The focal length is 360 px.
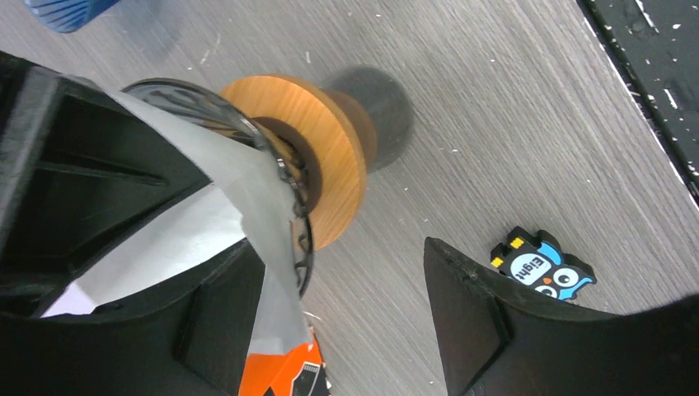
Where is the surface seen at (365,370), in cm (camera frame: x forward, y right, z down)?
(44.4, 2.1, 21.2)

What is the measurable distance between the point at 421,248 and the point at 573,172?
0.143 metres

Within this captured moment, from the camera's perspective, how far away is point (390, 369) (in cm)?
42.8

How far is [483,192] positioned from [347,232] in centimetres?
14.1

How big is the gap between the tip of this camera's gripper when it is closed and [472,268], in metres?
0.060

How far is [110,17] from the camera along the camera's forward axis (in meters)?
0.374

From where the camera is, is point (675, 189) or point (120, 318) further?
point (675, 189)

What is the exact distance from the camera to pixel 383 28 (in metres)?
0.277

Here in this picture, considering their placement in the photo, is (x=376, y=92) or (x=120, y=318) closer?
(x=120, y=318)

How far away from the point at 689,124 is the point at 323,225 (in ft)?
0.808

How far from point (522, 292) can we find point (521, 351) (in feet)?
0.075

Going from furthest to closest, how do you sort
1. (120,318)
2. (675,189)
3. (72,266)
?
1. (675,189)
2. (72,266)
3. (120,318)

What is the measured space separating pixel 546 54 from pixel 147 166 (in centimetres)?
25.5

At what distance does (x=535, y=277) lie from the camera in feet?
0.959

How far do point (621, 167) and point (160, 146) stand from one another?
293 mm

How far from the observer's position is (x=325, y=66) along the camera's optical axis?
0.307 m

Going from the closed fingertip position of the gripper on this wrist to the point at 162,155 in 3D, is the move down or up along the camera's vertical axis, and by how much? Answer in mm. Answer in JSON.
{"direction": "up", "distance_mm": 34}

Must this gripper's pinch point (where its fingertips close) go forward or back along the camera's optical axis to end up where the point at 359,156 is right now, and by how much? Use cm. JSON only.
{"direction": "forward", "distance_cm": 2.3}

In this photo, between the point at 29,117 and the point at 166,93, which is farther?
the point at 166,93

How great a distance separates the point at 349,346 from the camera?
438 mm

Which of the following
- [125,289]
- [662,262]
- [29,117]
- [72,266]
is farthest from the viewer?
[662,262]

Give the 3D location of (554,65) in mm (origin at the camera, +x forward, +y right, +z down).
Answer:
(245, 142, -93)

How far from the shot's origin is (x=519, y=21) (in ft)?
0.793

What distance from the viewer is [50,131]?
0.320ft

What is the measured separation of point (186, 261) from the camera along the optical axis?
14.1cm

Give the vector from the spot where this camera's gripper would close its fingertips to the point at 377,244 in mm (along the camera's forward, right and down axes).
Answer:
(212, 31, 27)

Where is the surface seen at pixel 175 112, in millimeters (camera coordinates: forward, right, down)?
(130, -64, -32)
